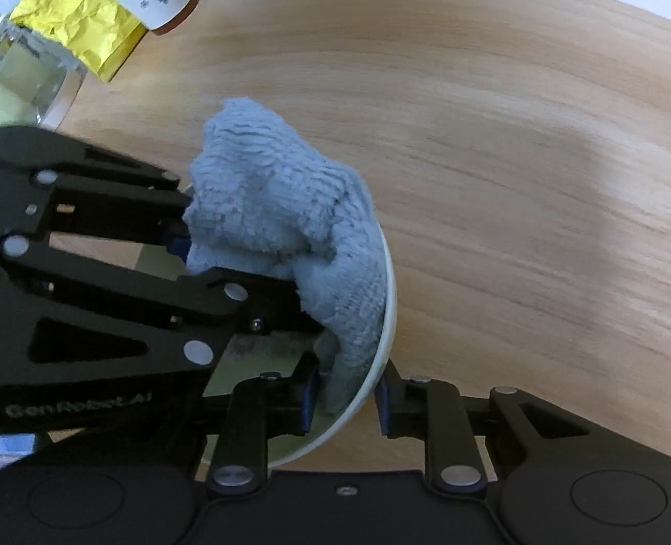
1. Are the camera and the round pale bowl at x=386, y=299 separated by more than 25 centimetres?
No.
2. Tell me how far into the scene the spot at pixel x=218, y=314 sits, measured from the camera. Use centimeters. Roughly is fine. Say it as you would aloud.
Nine centimetres.
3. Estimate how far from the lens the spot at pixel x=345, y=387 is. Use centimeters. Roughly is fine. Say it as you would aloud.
Twelve centimetres.
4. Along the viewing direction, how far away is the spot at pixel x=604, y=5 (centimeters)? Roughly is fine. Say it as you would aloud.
Seventeen centimetres.
